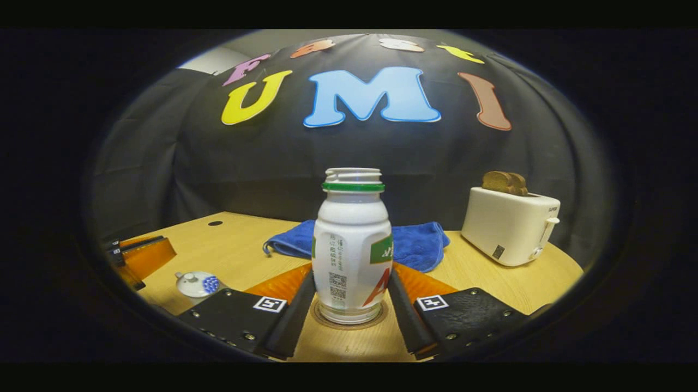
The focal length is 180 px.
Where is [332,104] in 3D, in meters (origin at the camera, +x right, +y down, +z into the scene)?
(-0.035, -0.343, 0.415)

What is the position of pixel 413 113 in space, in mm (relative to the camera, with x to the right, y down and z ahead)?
(171, -282, 361)

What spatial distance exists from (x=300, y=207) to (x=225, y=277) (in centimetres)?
33.9

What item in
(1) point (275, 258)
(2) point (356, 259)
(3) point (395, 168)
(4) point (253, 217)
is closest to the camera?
(2) point (356, 259)

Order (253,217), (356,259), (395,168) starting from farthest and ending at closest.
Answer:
(253,217)
(395,168)
(356,259)

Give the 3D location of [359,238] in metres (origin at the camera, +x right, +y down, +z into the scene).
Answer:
(0.008, 0.016, 0.100)

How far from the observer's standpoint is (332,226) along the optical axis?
0.104 metres

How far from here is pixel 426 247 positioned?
28.2 centimetres

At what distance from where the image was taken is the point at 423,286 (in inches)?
3.80

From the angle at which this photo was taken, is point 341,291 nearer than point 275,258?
Yes

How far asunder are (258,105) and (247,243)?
0.545m

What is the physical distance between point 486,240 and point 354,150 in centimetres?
38.2

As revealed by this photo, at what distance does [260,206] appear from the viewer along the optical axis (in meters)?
0.571

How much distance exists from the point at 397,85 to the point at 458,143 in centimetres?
23.7

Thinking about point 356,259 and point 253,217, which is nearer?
point 356,259

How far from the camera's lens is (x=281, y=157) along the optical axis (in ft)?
1.643

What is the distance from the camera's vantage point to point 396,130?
388mm

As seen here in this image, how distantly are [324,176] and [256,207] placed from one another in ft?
0.973

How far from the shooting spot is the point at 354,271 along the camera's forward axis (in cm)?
10.6

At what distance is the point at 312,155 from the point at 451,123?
38.6 centimetres

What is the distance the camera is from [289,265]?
10.63 inches

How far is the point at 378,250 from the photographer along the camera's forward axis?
0.347 ft
